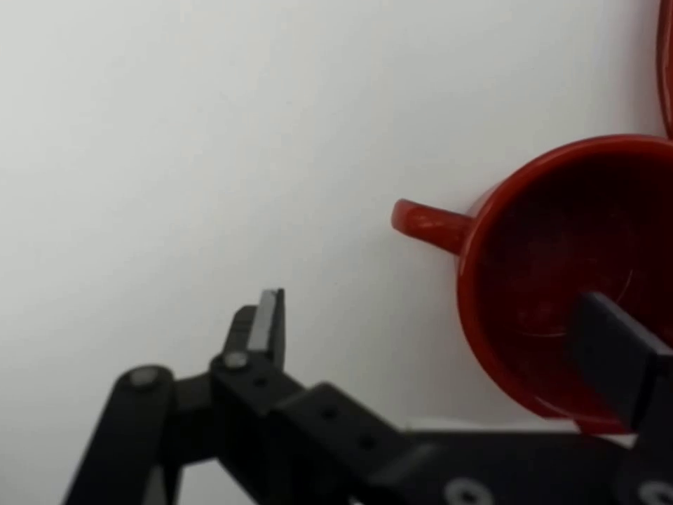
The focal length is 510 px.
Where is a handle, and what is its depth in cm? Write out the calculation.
Pixel: (431, 224)
Endpoints: (423, 241), (436, 208)
Span in pixels = √((436 − 423)² + (241 − 208)²) = 35 px
True span ≈ 1.3 cm
Depth = focal length × true span ÷ span in pixels = 510 × 1.3 ÷ 35 = 18.9 cm
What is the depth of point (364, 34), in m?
0.237
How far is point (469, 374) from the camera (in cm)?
24.6
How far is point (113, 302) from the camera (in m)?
0.274
